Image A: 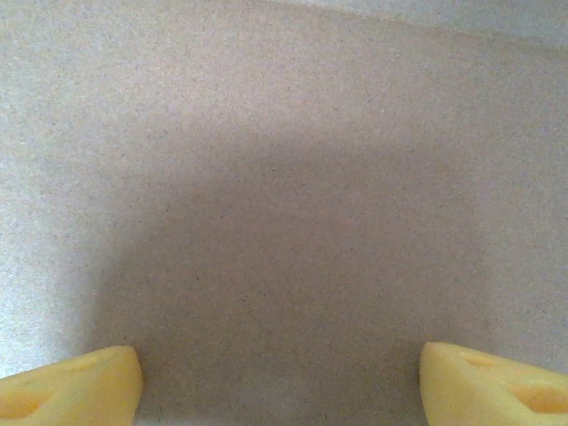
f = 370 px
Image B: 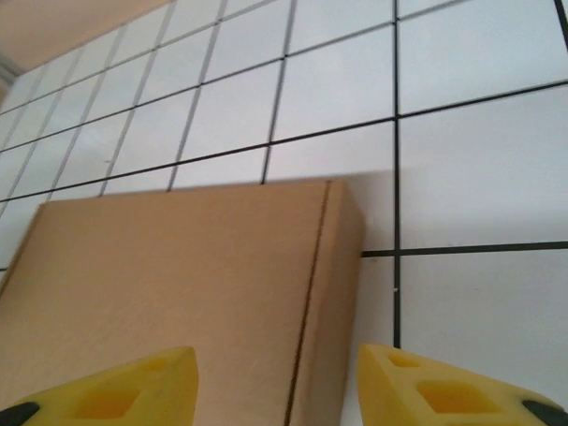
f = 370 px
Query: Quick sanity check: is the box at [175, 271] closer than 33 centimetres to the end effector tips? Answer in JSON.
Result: {"answer": true}
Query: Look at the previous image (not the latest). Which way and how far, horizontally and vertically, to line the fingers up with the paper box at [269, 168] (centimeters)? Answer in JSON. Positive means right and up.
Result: {"right_cm": -0.2, "up_cm": 4.3}
